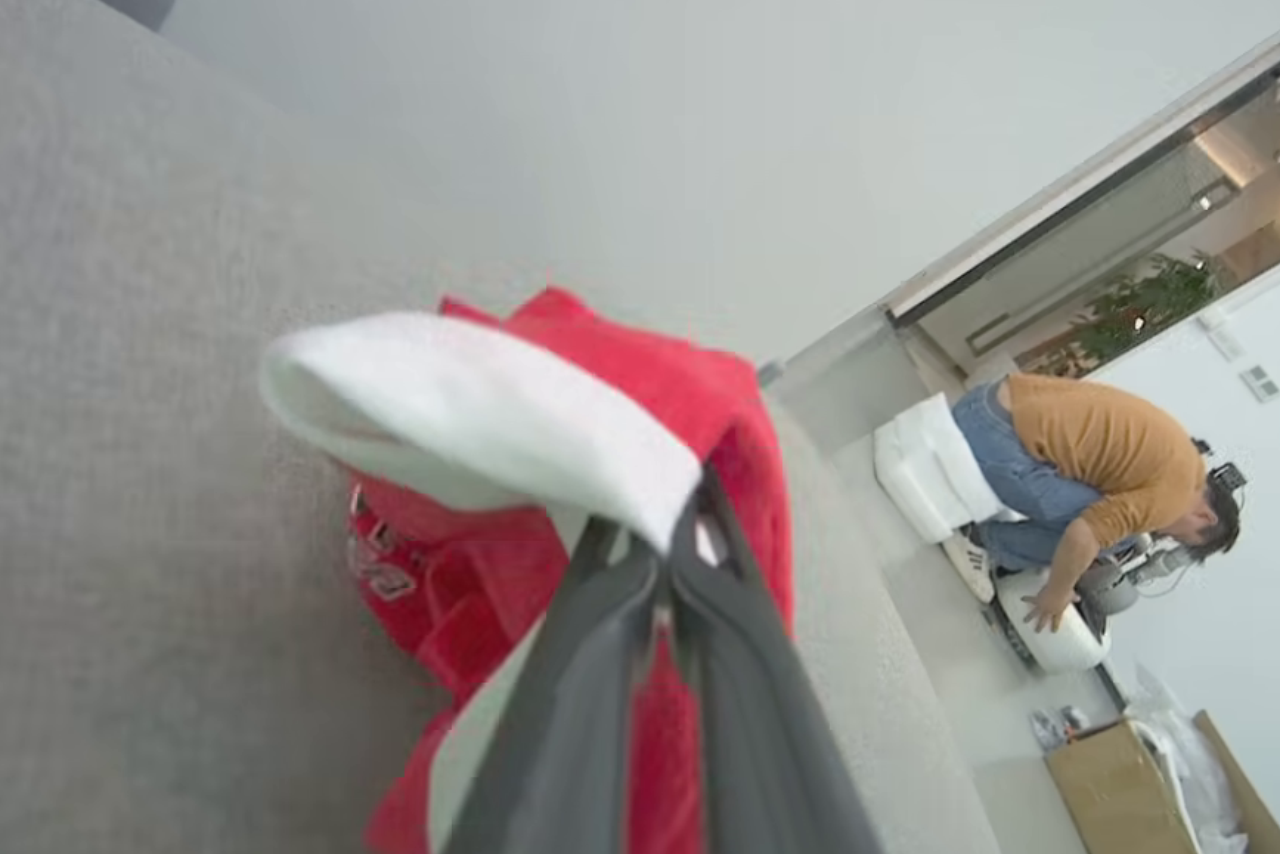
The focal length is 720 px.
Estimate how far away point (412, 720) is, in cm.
18.9
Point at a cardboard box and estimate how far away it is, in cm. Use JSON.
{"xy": [1116, 792], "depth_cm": 184.4}
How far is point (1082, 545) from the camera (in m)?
2.122
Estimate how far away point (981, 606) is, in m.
2.335
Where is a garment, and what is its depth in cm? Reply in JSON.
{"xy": [1109, 441], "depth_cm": 202.2}
